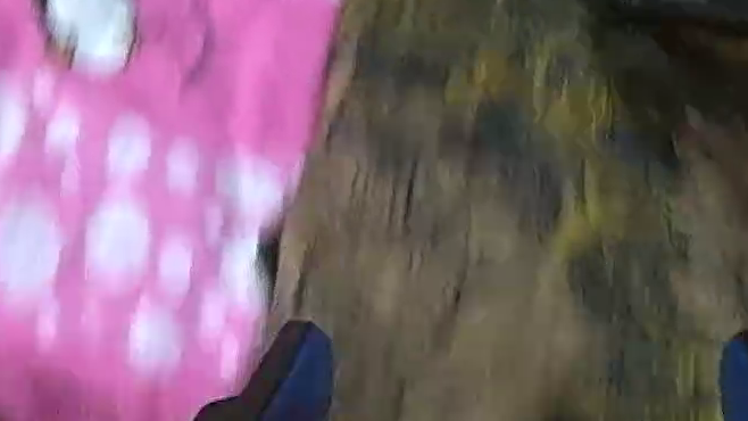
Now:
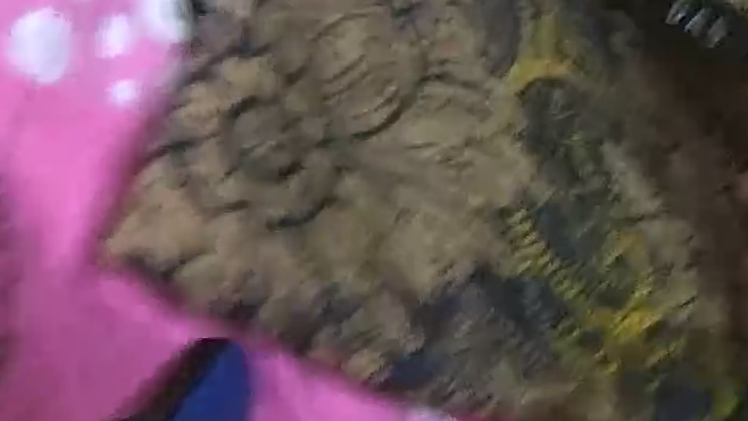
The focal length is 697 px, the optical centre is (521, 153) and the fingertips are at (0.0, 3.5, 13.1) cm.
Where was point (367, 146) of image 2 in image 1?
[427, 353]
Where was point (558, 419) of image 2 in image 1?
out of view
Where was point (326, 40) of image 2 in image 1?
[370, 280]
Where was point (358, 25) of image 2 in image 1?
[394, 260]
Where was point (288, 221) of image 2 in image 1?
out of view
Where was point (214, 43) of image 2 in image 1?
[283, 310]
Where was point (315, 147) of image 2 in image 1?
[383, 371]
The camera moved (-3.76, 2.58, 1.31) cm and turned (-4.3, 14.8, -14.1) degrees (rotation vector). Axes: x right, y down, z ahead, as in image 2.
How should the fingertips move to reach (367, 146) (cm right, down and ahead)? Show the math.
Same point in image 1: (427, 353)
Lens distortion: small
With the camera's turn undone = (427, 353) rotated by (4.3, -14.8, 14.1) degrees = (194, 258)
Shift in x = 194 - 367 = -173 px
Pixels from centre = 194 - 521 = -327 px
Depth = (focal length * move right - pixels from centre * move ahead) / shift = (697 * (-3.76) - (-327) * 1.31) / (-173) = (-2620.72 - (-428.37)) / (-173) = -2192.35 / (-173) = 12.7 cm
Right of the camera = (x - centre x) * depth / focal length = (367 - 521) * 12.7 / 697 = -2.8 cm
Down from the camera = (y - centre y) * depth / focal length = (146 - 153) * 12.7 / 697 = -0.1 cm
Offset = (right, down, depth) - fingertips = (-2.8, -0.1, 12.7) - (0.0, 3.5, 13.1) = (-2.8, -3.6, -0.4) cm
Between the fingers? no
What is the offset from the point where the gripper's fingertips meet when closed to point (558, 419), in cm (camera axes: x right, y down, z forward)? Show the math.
Same point in image 1: out of view, so can't triangulate
Depth by eye: about 15.1 cm
Right of the camera: about 0.8 cm
Down from the camera: about 6.1 cm
Offset = (right, down, depth) - fingertips = (0.8, 6.1, 15.1) - (0.0, 3.5, 13.1) = (0.8, 2.6, 2.0) cm
Between the fingers? no
